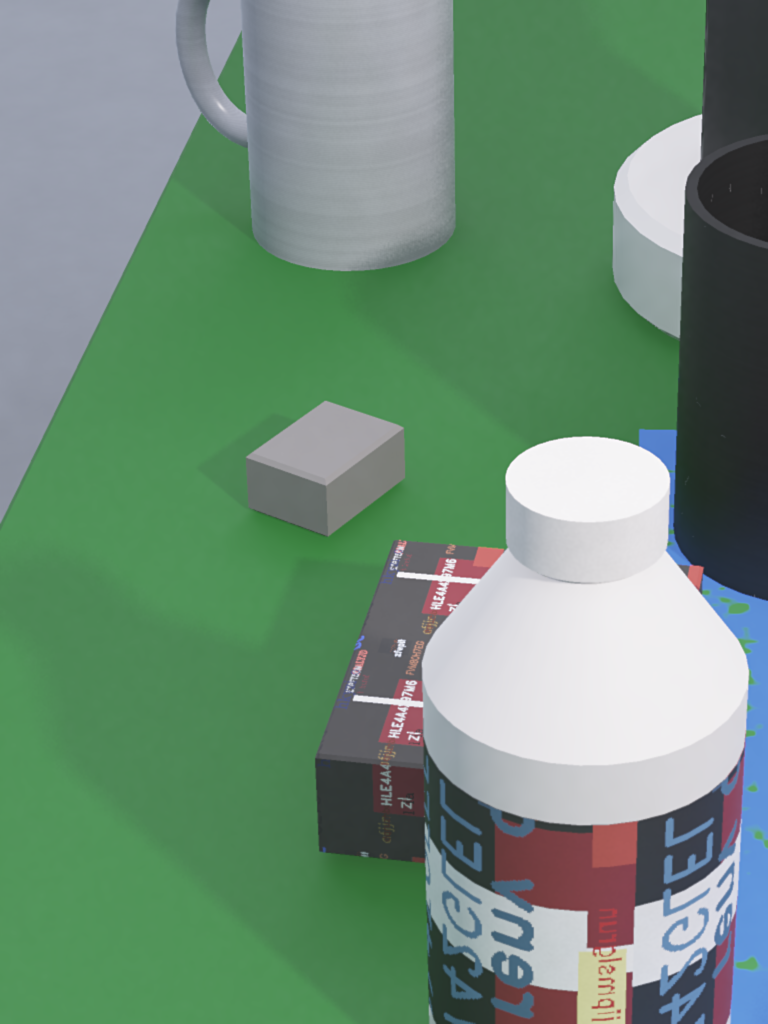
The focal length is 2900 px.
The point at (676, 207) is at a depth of 86.6 centimeters.
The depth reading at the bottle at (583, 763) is 52.9 centimeters.
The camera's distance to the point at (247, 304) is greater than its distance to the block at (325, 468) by 12.0 centimeters.
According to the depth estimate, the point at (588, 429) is 82.5 centimeters from the camera.
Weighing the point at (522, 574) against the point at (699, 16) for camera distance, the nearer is the point at (522, 574).
